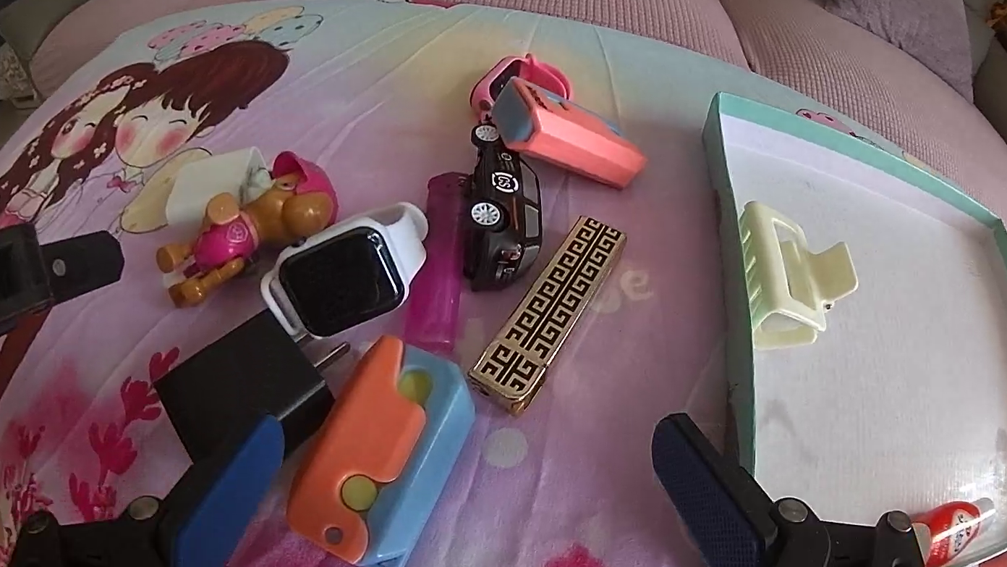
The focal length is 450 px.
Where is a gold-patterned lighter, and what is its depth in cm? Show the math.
Position in the image: (550, 309)
Endpoints: (524, 294), (573, 327)
Span in pixels = √((573 − 524)² + (327 − 294)²) = 59 px
True span ≈ 2.0 cm
Depth = focal length × true span / span in pixels = 450 × 2.0 / 59 = 15.3 cm
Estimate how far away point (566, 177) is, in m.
0.202
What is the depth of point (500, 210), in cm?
15.5
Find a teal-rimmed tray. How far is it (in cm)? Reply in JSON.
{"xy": [738, 316], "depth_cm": 13.5}
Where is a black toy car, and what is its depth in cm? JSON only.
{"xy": [503, 208], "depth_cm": 15.5}
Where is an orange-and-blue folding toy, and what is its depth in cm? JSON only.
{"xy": [377, 454], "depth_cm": 12.0}
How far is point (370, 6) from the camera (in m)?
0.323
